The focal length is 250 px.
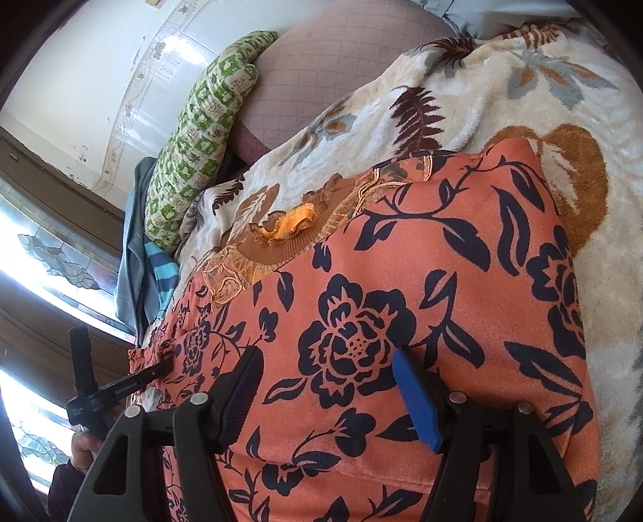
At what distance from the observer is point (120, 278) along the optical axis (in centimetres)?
50.7

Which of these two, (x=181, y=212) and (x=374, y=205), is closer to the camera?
(x=374, y=205)

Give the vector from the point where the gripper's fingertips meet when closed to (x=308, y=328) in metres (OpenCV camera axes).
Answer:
(-0.012, -0.007, 0.030)

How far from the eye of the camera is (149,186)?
51.4 centimetres

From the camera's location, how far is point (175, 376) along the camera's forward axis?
0.863 feet

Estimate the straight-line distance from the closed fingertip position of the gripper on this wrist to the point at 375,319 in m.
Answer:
0.031

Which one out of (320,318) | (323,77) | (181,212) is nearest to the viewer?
(320,318)

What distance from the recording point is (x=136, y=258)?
51.3 centimetres

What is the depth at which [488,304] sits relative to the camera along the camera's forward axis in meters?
0.083

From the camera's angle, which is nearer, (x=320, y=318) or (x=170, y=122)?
(x=320, y=318)

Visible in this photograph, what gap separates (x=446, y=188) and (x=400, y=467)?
0.137 metres

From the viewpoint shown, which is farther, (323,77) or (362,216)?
(323,77)

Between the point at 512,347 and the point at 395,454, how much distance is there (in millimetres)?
68

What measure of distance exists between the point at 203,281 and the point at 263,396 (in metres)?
0.203

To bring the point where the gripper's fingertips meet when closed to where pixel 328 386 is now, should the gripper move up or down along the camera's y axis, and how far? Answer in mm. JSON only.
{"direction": "down", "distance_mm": 23}

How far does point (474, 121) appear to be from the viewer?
0.142 meters

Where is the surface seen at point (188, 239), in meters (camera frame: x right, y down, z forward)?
(-0.356, -0.114, 0.560)

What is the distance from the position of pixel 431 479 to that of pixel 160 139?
1.179m

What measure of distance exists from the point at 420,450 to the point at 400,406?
0.025 meters

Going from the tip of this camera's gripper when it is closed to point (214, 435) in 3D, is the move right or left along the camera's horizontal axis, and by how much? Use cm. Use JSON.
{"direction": "left", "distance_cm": 3.6}

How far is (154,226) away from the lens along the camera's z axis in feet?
1.656

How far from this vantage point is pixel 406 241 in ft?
0.406

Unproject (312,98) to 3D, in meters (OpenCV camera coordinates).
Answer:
(-0.025, -0.340, 0.362)

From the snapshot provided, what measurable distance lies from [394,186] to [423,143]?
2.80 inches

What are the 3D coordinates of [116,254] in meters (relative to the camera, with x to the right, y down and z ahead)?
(-1.029, -0.140, 0.884)

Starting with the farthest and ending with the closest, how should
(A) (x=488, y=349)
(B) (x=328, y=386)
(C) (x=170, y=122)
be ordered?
(C) (x=170, y=122), (B) (x=328, y=386), (A) (x=488, y=349)

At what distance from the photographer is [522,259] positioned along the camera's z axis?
7.7 centimetres
